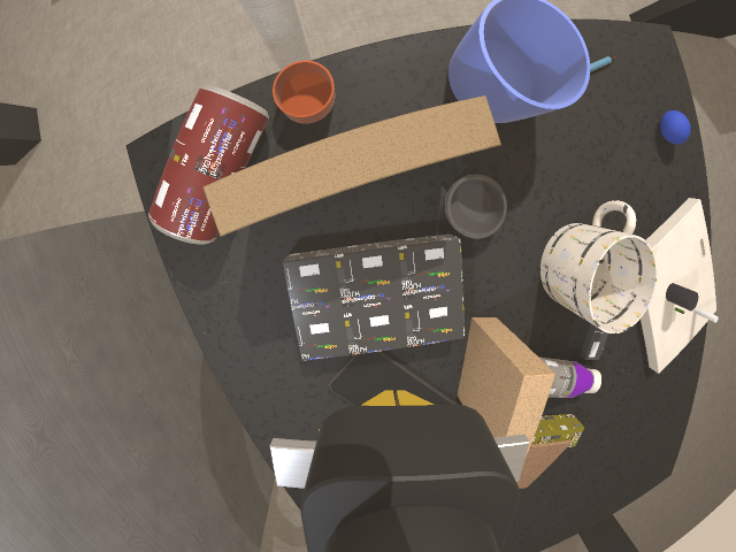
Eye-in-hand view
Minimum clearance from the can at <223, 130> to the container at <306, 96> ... 0.4 inches
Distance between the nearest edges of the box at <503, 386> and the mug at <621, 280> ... 2.5 inches
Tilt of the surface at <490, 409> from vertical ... 0°
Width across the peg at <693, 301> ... 1.0 inches
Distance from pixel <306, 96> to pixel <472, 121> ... 6.6 inches
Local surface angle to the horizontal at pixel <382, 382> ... 0°
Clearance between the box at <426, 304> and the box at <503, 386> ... 0.7 inches
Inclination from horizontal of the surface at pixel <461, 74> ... 88°
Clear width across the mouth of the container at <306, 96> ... 1.9 inches
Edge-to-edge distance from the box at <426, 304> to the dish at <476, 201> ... 0.2 inches
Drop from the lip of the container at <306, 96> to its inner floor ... 1.0 inches
